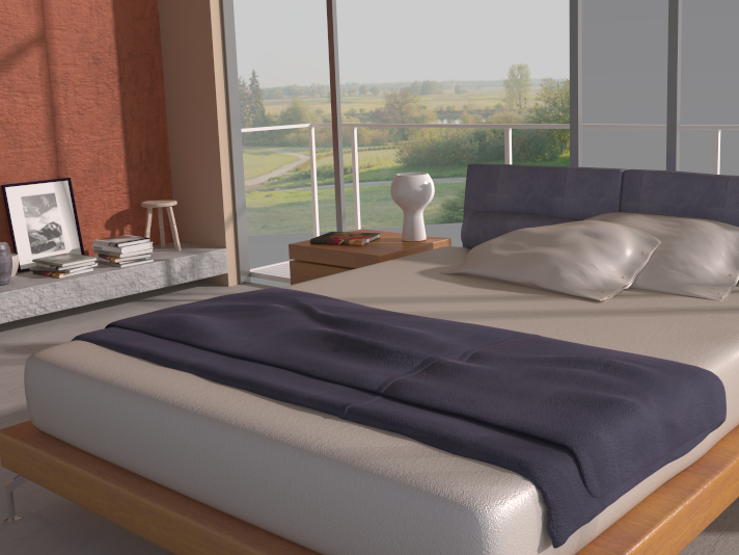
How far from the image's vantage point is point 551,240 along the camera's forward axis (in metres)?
3.60

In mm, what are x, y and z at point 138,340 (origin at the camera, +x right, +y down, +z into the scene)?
(-738, 200, 2984)

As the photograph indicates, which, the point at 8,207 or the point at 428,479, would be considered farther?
the point at 8,207

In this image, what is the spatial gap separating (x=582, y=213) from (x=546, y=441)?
2.22m

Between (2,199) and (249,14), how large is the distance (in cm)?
1756

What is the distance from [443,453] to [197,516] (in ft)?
2.36

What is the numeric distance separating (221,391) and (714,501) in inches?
53.0

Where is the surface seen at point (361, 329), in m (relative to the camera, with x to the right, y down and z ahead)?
(-0.02, 0.16, 2.86)

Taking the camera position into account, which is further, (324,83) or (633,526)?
(324,83)

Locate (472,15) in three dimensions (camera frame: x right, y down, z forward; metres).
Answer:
(2.62, -6.66, 23.07)

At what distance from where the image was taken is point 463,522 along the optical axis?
71.2 inches

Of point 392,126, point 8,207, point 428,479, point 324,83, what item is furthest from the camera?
point 324,83

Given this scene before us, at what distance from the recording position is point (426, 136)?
23537mm

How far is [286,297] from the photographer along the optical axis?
3392 mm

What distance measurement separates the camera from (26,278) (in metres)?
5.68

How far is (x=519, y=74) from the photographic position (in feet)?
77.3

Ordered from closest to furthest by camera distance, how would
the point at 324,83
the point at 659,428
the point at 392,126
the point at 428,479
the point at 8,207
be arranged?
1. the point at 428,479
2. the point at 659,428
3. the point at 8,207
4. the point at 392,126
5. the point at 324,83

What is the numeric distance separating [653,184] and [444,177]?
20102mm

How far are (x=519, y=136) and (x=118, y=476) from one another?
22.2 m

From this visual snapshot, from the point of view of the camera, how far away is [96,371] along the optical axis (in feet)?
8.96

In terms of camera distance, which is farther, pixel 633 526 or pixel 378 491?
pixel 633 526

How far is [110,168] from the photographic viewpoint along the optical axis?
6348mm

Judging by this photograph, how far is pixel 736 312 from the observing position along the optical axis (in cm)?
305
